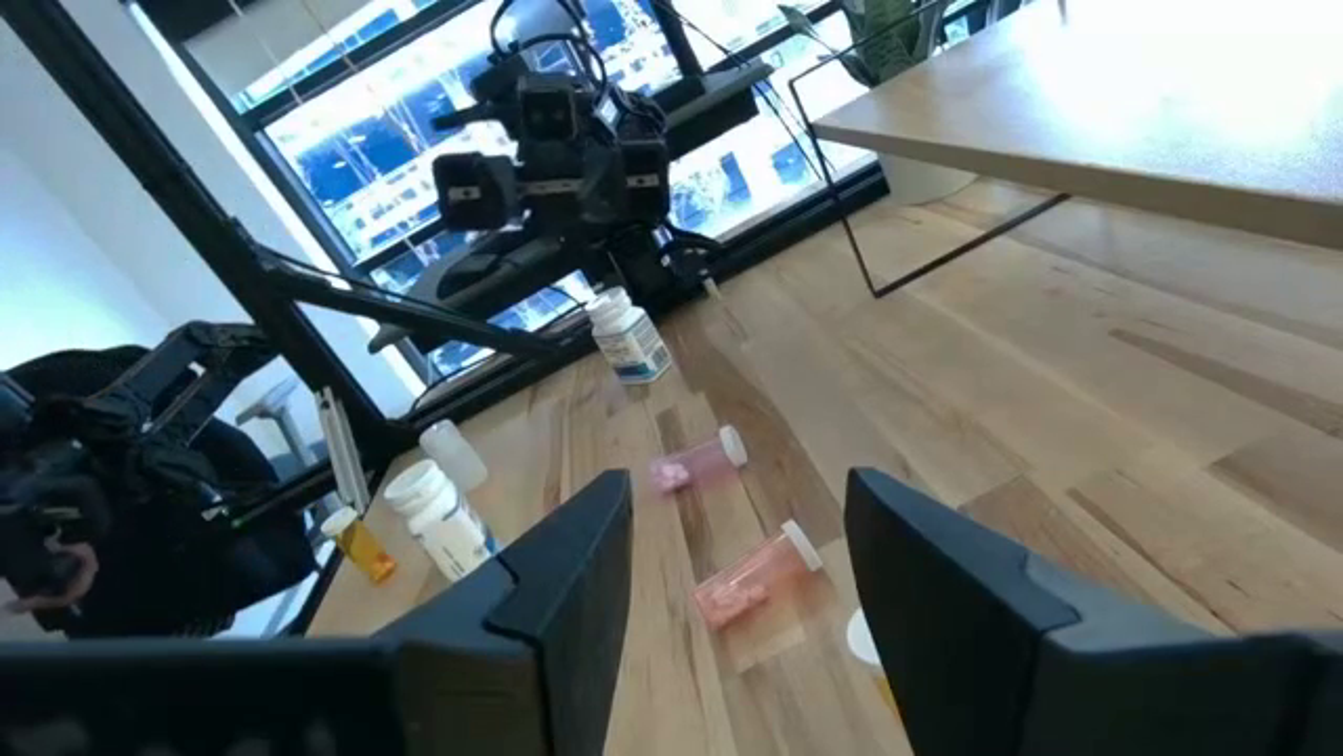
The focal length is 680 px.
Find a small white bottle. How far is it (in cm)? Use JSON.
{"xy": [626, 337], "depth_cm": 59.1}
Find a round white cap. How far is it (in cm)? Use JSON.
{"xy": [790, 528], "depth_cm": 33.8}
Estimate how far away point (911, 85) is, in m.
0.426
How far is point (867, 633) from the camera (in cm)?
28.8
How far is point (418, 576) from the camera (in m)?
0.511
